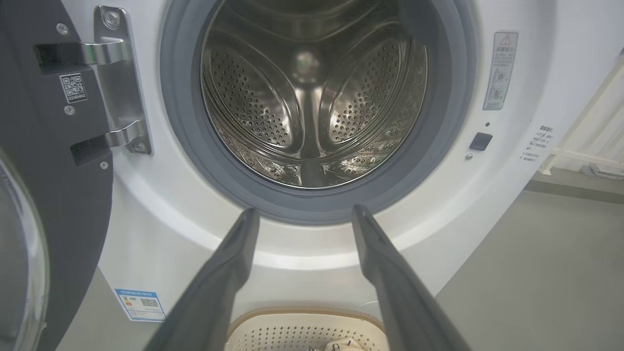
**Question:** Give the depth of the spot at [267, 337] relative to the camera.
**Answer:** 0.432 meters

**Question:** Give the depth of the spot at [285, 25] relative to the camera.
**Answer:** 0.501 meters

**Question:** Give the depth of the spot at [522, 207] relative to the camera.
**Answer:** 1.159 meters

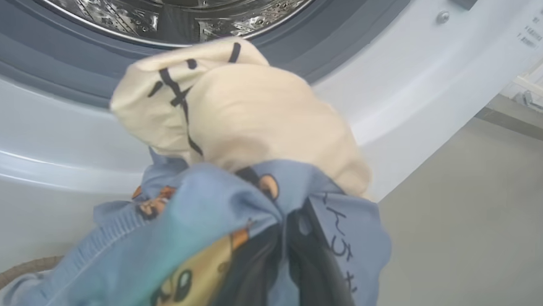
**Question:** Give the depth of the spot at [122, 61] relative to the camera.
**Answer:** 0.243 meters

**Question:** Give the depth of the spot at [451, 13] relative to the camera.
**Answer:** 0.214 meters

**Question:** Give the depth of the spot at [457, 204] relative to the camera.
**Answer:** 0.896 meters

